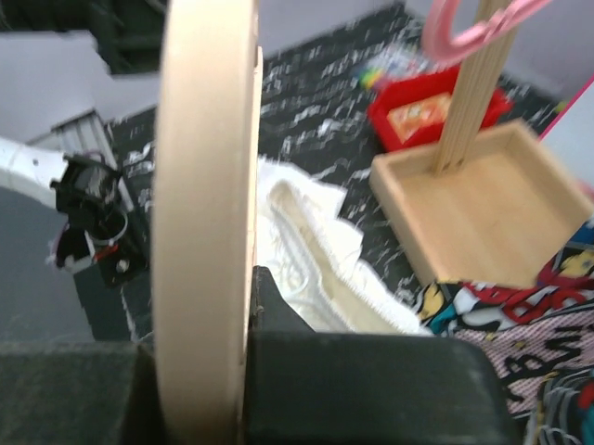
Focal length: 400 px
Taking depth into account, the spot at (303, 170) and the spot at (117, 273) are 33.9 centimetres apart.
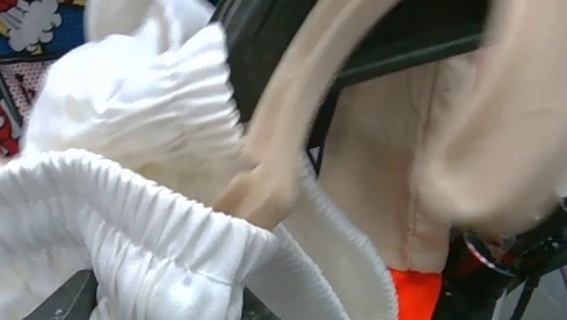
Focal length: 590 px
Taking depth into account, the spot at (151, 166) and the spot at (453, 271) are 48.5 centimetres apart.
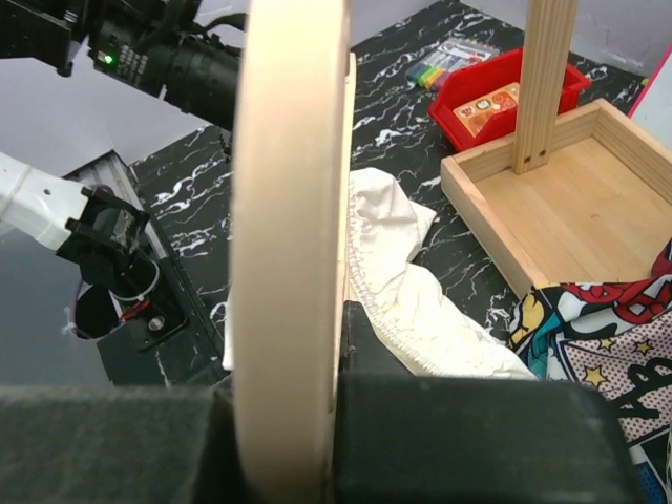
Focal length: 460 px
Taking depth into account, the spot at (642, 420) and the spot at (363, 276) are 25.6 centimetres apart.
